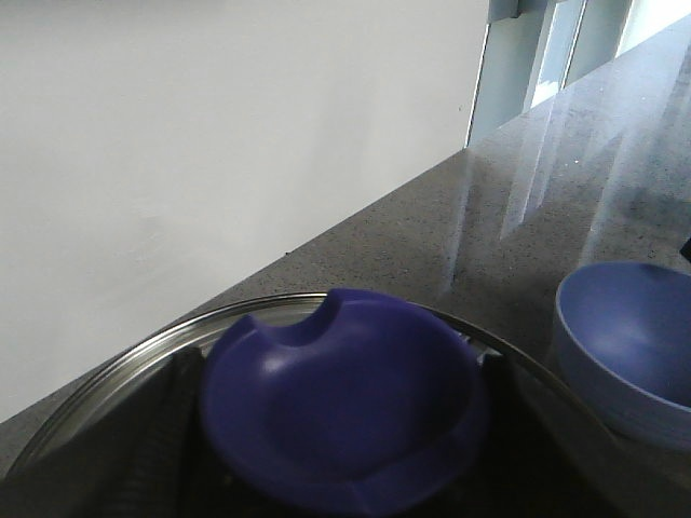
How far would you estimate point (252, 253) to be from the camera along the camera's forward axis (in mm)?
472

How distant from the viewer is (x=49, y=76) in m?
0.29

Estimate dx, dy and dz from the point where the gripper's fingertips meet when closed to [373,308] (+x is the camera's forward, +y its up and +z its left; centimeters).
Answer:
(1.7, 1.5, -0.7)

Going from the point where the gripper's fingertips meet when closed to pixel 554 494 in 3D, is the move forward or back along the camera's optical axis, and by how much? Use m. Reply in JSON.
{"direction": "back", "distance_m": 0.029}

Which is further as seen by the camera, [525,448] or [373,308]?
[373,308]

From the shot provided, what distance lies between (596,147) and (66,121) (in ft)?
2.27

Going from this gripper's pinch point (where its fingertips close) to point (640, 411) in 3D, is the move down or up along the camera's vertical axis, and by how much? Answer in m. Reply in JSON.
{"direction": "down", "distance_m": 0.070}

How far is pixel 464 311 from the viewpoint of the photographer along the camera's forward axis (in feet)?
1.50

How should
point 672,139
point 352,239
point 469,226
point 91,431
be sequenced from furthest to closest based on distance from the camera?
1. point 672,139
2. point 469,226
3. point 352,239
4. point 91,431

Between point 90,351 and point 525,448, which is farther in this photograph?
point 90,351

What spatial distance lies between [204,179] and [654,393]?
360 mm

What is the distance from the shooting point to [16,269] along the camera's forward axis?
0.31 meters

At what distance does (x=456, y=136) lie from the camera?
2.309 ft

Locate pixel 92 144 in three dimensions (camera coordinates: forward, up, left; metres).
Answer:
(0.319, 0.056, 0.151)

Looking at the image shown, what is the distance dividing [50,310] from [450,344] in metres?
0.30

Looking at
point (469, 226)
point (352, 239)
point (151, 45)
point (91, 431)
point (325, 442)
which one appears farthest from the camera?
point (469, 226)

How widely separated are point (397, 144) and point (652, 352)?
32.3 cm

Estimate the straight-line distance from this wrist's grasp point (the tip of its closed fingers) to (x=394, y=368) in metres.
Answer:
0.01

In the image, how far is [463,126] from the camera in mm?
710

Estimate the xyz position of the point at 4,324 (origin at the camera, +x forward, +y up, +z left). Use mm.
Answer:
(321, -52, 204)

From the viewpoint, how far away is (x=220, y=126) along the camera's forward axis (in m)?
0.39

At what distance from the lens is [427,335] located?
129 mm

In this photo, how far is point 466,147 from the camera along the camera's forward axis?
738mm

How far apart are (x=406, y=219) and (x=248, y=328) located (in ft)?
1.50

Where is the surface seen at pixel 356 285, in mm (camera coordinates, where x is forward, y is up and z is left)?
(474, -43, -9)

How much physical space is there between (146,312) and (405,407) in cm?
32.9

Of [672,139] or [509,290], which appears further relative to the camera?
[672,139]
